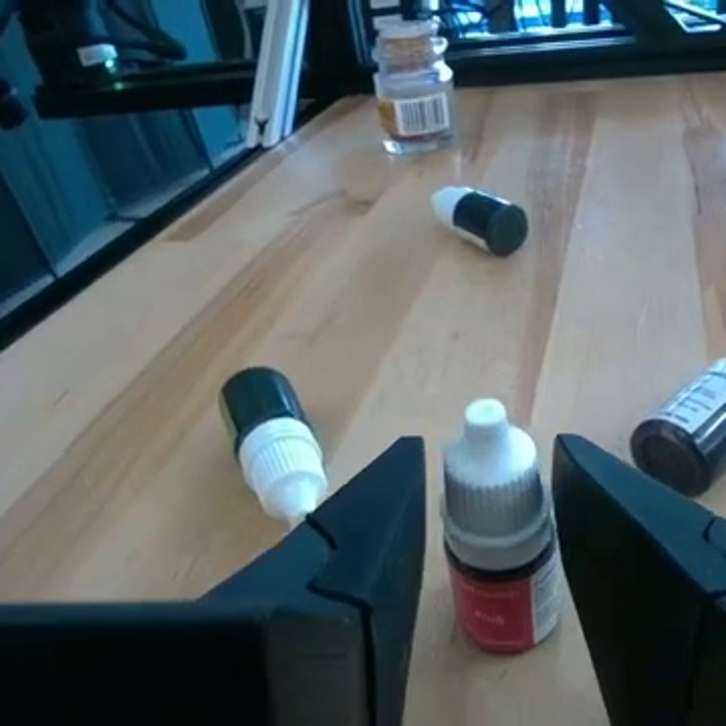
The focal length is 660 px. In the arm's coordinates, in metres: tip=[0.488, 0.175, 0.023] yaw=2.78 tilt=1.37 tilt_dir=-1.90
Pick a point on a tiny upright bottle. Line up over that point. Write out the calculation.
Tiny upright bottle: at (497, 541)
Where the gripper would land: (521, 589)
Gap right in the image ≈ -0.002 m
Gap up in the image ≈ -0.014 m (measured parallel to the ground, though from here the point appears above the landing spot)
Image right, in the arm's axes = (cos(yaw), sin(yaw)) = (cos(2.78), sin(2.78)) = (-0.935, 0.354)
Image up, in the arm's axes = (-sin(yaw), cos(yaw)) = (-0.354, -0.935)
Move = gap right × image right + gap up × image up = -0.002 × (-0.935, 0.354) + (-0.014) × (-0.354, -0.935) = (0.007, 0.012) m
Target = tip + move = (0.488, 0.175) + (0.007, 0.012) = (0.495, 0.187) m
Distance to move = √(0.007² + 0.012²) = 0.014 m
Lined up before moving (within 0.02 m)? 0.014 < 0.02, so yes
